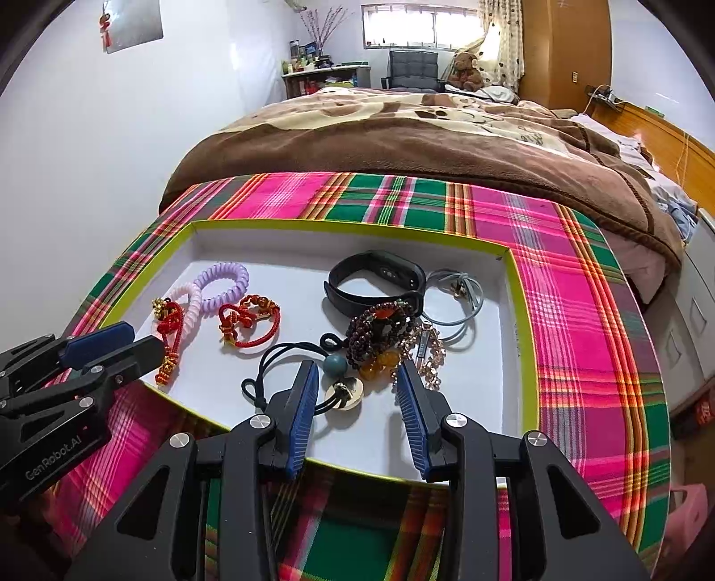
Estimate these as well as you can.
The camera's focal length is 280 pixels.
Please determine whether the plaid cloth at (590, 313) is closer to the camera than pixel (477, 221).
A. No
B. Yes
B
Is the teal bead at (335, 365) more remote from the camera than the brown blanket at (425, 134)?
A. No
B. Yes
A
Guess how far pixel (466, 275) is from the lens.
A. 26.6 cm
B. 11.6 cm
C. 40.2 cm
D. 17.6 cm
D
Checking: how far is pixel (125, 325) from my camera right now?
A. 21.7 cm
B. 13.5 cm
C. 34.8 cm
B
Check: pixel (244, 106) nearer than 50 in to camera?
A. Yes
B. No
B
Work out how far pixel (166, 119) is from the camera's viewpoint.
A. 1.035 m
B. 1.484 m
A
